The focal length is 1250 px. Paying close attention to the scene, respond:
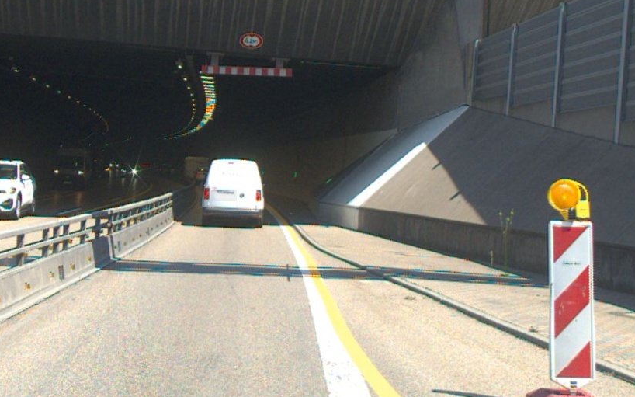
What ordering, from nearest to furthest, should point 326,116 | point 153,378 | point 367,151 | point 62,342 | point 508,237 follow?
point 153,378 < point 62,342 < point 508,237 < point 367,151 < point 326,116

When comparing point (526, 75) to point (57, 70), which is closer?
point (526, 75)

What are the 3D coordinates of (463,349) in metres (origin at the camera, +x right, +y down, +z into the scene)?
(1.38, 1.37, 12.25)

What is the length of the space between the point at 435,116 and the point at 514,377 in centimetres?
2867

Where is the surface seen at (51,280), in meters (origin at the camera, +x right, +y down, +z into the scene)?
(-3.23, 0.95, 15.04)

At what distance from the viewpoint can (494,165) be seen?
2956 cm

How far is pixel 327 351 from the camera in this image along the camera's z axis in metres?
11.6

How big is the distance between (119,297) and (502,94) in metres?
19.6

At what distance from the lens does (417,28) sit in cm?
3961

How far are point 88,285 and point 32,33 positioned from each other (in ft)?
79.5

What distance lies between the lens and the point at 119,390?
29.3 ft

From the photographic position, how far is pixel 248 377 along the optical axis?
9.90 metres

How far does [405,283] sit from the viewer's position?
62.5ft

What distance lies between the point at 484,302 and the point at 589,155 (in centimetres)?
923

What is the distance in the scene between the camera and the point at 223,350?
11245 mm

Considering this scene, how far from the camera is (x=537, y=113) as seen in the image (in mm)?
29881

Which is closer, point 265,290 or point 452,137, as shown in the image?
point 265,290

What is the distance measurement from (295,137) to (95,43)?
33.2 metres

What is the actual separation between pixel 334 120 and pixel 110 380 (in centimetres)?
4726

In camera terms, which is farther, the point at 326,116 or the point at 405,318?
the point at 326,116

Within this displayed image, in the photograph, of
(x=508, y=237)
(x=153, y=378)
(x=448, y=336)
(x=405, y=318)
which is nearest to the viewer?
(x=153, y=378)

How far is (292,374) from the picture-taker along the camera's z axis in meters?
10.1

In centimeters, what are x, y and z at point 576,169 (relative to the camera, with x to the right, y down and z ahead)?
(500, -54, 2512)
